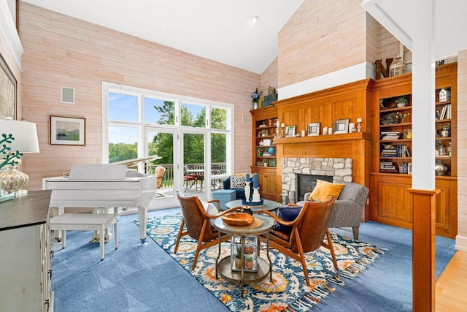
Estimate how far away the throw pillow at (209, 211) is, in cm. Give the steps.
Opposite edges: (201, 200), (212, 225)
True size: about 33.4 cm
Size in pixels = sqrt((212 - 201)^2 + (225 - 200)^2) = 27 px
Focal length: about 230 px
Distance = focal length * true size / size in pixels = 230 * 33.4 / 27 = 284.5 cm
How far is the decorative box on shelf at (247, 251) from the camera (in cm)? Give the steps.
Opposite edges: (247, 235), (247, 271)
True size: about 37.0 cm
Size in pixels = 271 - 235 = 36 px
Distance = focal length * true size / size in pixels = 230 * 37.0 / 36 = 236.4 cm
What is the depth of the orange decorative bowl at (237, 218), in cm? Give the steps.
Opposite edges: (221, 218), (253, 218)
True size: about 32.2 cm
Size in pixels = 253 - 221 = 32 px
Distance = focal length * true size / size in pixels = 230 * 32.2 / 32 = 231.4 cm
